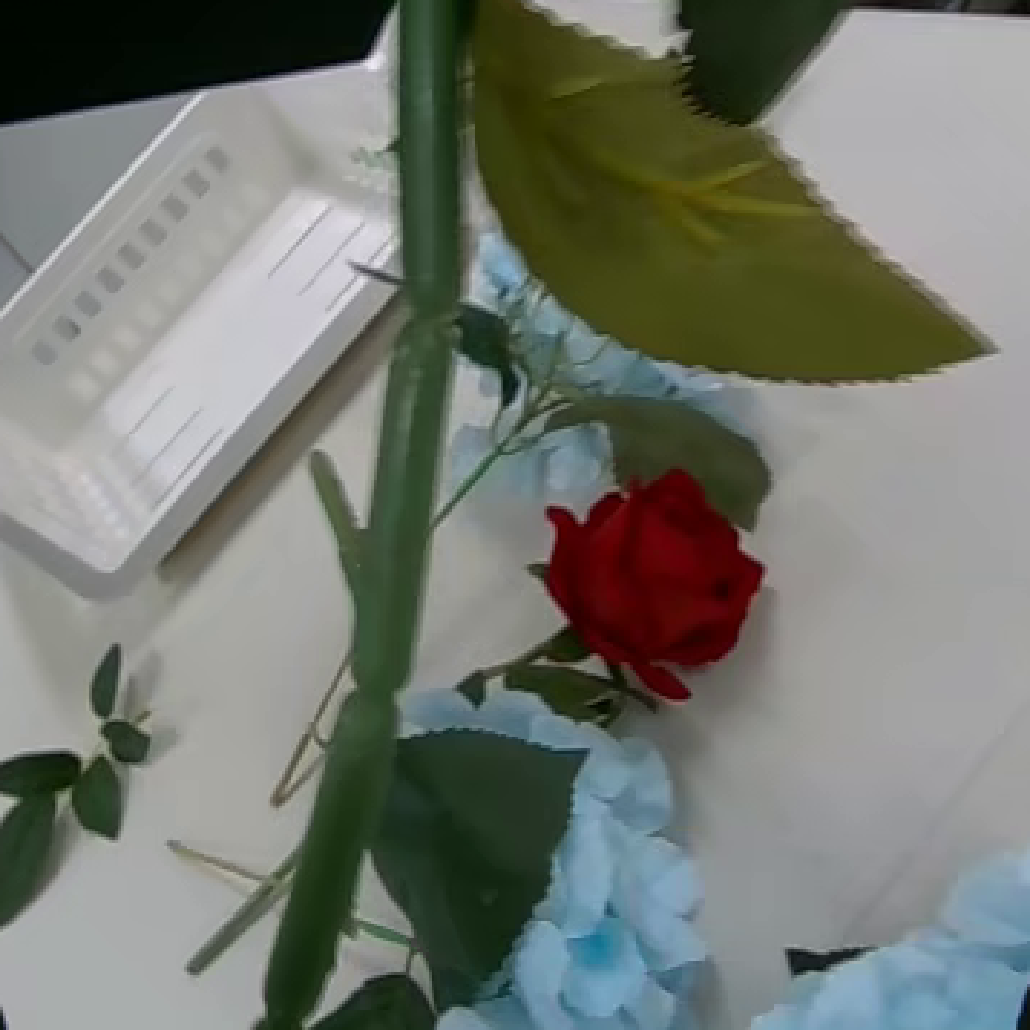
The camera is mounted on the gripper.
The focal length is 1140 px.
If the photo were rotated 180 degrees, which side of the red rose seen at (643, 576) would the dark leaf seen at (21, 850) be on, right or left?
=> right
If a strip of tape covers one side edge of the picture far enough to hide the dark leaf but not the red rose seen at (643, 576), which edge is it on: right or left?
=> left
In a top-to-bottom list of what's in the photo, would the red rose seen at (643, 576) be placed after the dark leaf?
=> no
